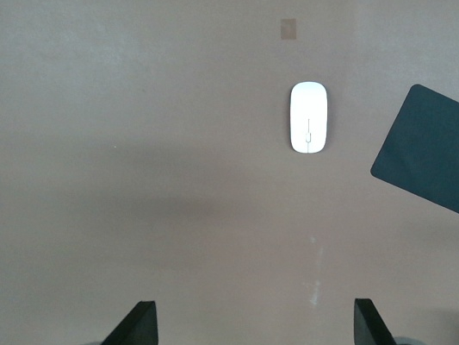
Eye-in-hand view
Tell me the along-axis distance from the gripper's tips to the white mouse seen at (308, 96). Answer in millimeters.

372 millimeters

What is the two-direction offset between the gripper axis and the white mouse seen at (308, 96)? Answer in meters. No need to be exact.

right by 0.06 meters, up by 0.16 meters

